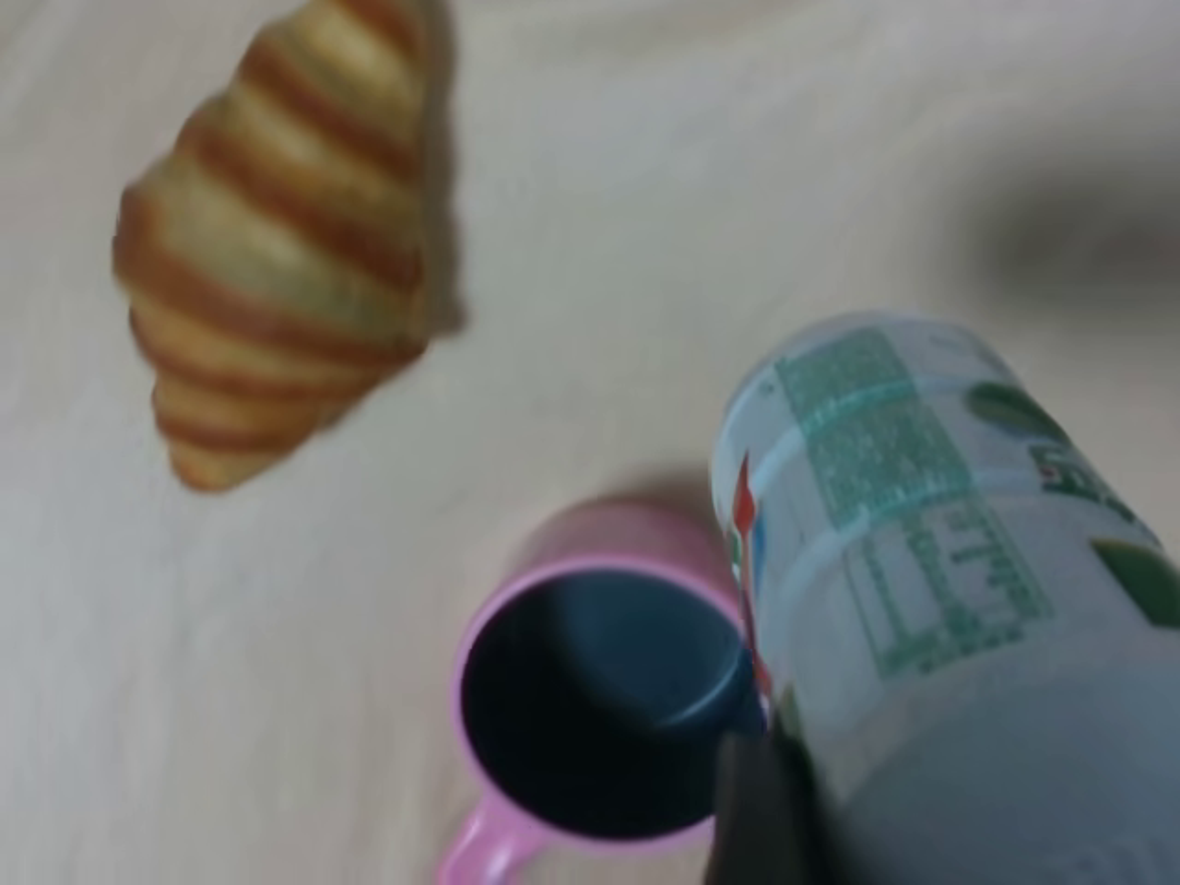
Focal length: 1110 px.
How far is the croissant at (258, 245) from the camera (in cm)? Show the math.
Physical span ≈ 8.5 cm
Edge pixels: (113, 251), (453, 239)
Span in the image = √((453 - 113)² + (251 - 239)²) = 340 px
Distance from the camera = focal length · physical span / span in the image = 1110 · 8.5 / 340 = 27.8 cm
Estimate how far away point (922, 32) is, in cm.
28.2
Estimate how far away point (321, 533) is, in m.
0.333
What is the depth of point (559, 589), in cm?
32.2
